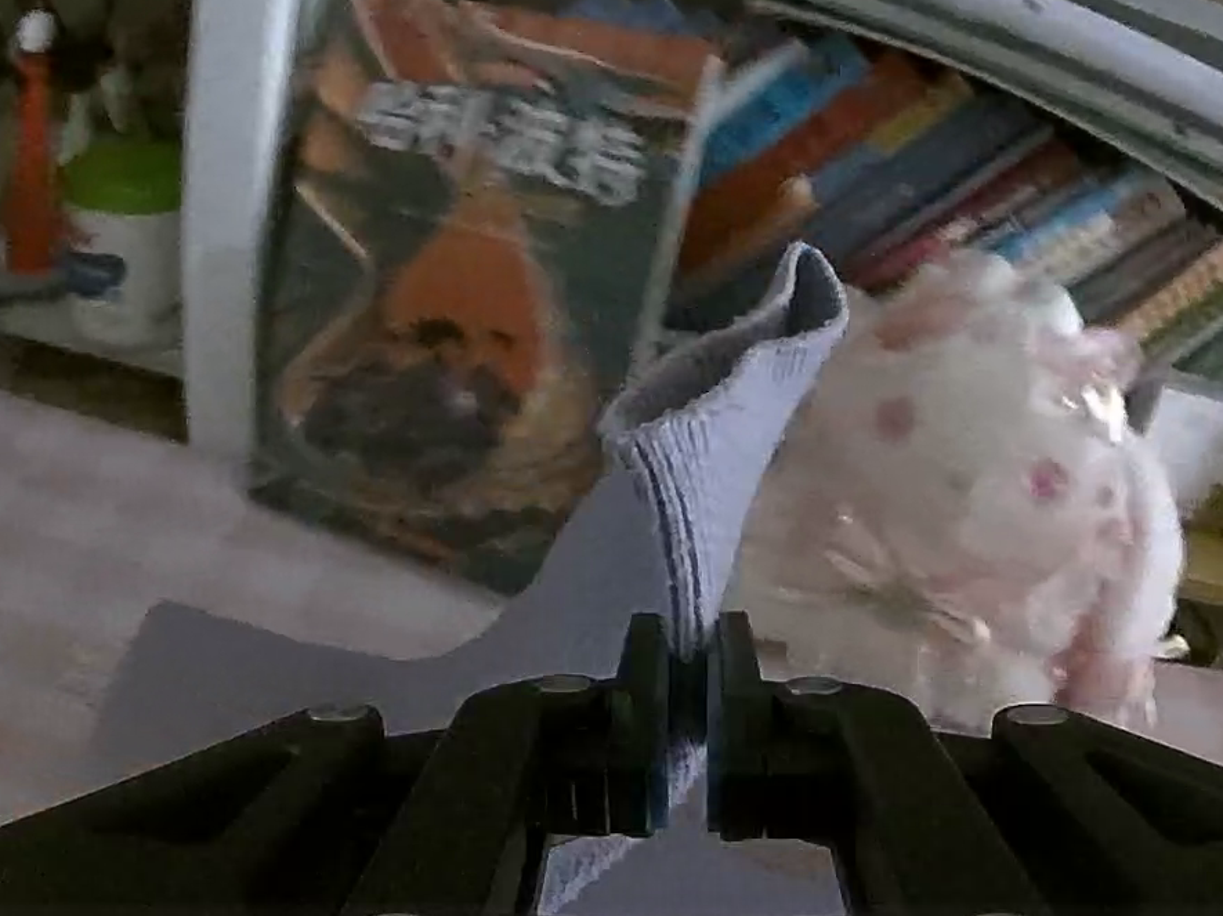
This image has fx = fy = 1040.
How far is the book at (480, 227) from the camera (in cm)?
42.1
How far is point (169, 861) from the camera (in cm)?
6.3
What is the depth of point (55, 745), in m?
0.29
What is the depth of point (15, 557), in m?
0.36
